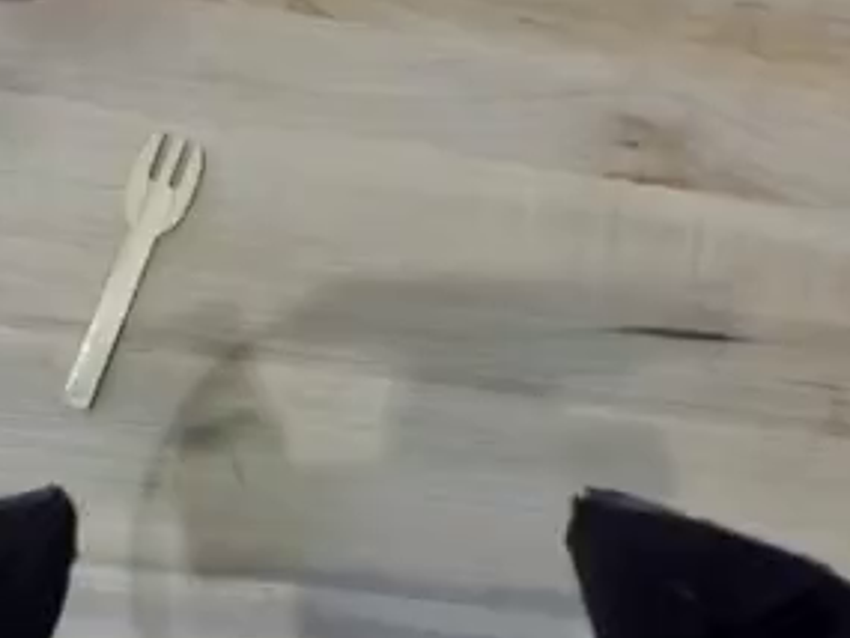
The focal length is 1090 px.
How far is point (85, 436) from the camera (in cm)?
43.5
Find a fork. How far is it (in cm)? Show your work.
Pixel: (129, 287)
Edge pixels: (75, 403), (182, 134)
Size in pixels = √((182 - 75)² + (403 - 134)²) = 289 px
Physical size ≈ 11.3 cm
Depth = focal length · physical size / size in pixels = 1090 · 11.3 / 289 = 42.6 cm
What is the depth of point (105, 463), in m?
0.436
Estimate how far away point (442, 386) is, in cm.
44.2
